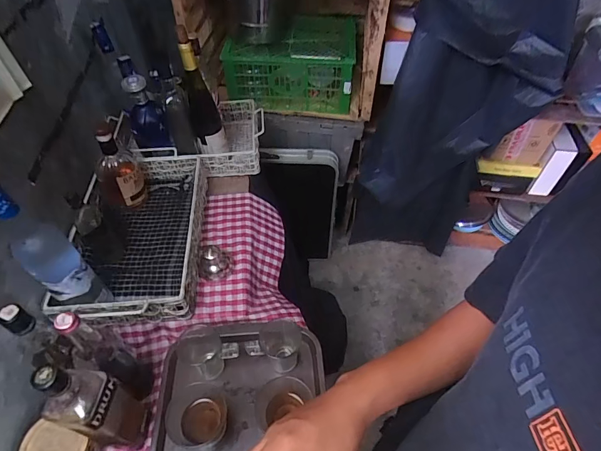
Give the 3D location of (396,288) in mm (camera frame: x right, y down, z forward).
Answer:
(422, 276, 1622)

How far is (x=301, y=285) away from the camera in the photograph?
1.601 meters

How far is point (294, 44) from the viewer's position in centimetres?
116.7

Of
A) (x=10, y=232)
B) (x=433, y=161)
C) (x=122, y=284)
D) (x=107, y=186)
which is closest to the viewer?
(x=10, y=232)

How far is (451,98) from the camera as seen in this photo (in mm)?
1142

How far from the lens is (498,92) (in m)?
1.135

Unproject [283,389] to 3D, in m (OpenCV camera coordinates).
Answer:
(-0.030, 0.285, 0.643)

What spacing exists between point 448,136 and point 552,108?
332 millimetres

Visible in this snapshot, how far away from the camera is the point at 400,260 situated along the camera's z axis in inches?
67.58

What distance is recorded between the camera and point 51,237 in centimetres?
61.8

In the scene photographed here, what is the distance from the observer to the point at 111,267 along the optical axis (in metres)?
0.793

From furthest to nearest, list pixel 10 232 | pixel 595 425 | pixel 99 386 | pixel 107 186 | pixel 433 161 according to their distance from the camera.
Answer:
1. pixel 433 161
2. pixel 107 186
3. pixel 10 232
4. pixel 99 386
5. pixel 595 425

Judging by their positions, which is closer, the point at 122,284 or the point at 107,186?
the point at 122,284

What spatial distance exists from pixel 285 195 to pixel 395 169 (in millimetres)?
398

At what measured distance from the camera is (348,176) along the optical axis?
1.497 m

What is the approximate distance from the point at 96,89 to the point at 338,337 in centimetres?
118.5

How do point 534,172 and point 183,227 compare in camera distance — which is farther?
point 534,172

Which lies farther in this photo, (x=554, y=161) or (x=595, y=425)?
(x=554, y=161)

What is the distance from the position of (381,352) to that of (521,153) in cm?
88.9

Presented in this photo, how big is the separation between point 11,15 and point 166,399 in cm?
72.9

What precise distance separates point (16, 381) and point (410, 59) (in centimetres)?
112.6

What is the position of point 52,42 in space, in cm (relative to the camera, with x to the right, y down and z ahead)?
(-52.1, -38.5, 77.8)

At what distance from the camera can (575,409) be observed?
0.186 m
